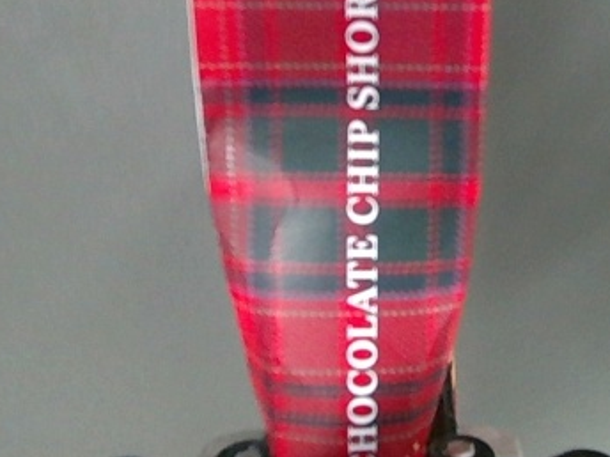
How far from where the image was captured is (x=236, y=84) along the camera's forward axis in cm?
8.4

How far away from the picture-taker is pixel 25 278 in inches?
12.26

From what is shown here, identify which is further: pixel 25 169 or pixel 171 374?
pixel 171 374

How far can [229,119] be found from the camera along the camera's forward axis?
8.6 centimetres

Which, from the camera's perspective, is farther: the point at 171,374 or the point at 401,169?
the point at 171,374

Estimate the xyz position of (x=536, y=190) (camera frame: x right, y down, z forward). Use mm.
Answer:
(100, -16, 288)

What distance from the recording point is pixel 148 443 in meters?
0.33

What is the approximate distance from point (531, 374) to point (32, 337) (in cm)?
22.1

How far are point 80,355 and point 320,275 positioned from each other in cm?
25.4

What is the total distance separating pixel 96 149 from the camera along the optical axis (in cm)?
29.1

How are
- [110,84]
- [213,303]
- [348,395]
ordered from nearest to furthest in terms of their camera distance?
[348,395] → [110,84] → [213,303]

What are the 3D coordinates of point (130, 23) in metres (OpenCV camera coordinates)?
(-0.067, -0.080, 0.274)

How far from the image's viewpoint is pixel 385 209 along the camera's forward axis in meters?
0.09

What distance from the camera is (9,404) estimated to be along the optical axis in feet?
1.08

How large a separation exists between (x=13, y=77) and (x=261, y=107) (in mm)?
231

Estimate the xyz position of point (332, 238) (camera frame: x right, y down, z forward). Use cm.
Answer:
(0.4, 0.1, 8.9)

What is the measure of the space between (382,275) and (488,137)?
20.8 cm

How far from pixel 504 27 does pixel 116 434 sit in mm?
247

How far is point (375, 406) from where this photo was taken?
99 millimetres

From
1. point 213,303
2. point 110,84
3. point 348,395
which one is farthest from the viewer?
point 213,303

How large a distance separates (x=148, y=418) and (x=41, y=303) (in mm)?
69

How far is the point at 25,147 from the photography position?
29.3 centimetres

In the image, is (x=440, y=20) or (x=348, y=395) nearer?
(x=440, y=20)
